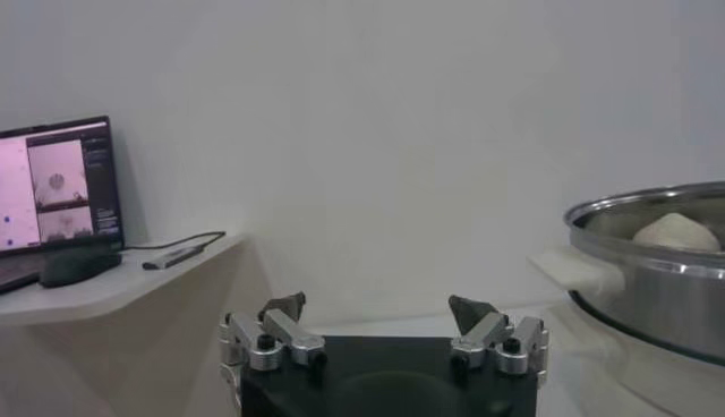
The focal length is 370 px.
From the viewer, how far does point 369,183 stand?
2.249 feet

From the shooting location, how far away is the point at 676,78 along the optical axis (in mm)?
601

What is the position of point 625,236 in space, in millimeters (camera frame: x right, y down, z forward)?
(293, 29, 413)

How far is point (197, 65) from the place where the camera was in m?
0.697

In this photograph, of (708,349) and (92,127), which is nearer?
(708,349)

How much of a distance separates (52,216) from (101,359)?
13.38 inches

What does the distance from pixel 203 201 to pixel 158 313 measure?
10.67 inches

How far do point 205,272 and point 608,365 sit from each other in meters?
0.689

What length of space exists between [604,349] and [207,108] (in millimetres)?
707

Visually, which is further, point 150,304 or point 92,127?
point 150,304

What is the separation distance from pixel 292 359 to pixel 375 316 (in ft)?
1.900

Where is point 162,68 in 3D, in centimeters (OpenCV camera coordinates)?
(-38.5, -27.0, 70.6)

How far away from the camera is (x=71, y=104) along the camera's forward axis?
2.417 feet

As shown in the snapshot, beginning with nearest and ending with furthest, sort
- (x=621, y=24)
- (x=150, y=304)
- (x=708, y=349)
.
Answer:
1. (x=708, y=349)
2. (x=621, y=24)
3. (x=150, y=304)

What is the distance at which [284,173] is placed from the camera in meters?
0.703

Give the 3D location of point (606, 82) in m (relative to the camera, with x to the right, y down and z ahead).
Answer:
(0.405, -0.213, 0.616)

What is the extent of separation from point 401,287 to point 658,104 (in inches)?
20.97

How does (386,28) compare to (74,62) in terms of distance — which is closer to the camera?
(386,28)

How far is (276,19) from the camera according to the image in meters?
0.672

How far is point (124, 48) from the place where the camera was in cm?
71.1

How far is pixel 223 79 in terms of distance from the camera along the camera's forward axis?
2.278ft

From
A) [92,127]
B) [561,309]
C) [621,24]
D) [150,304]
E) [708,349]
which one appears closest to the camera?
[708,349]

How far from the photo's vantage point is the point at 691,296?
0.239 m
